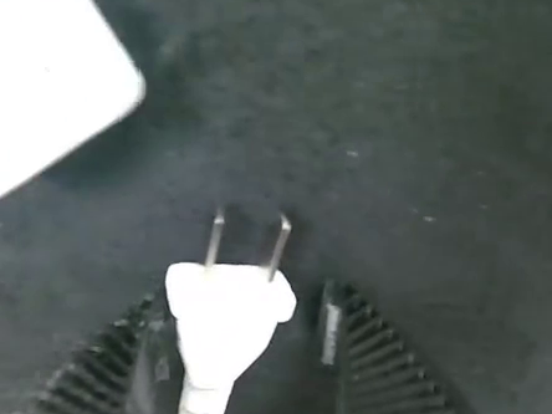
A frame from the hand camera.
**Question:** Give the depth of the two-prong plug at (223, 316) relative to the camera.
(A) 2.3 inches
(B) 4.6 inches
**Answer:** B

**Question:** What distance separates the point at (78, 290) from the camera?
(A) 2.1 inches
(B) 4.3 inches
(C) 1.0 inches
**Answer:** B

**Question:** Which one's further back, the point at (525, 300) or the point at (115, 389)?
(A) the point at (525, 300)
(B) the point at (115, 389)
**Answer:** A

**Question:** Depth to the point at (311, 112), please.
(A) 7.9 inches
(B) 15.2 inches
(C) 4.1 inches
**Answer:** C

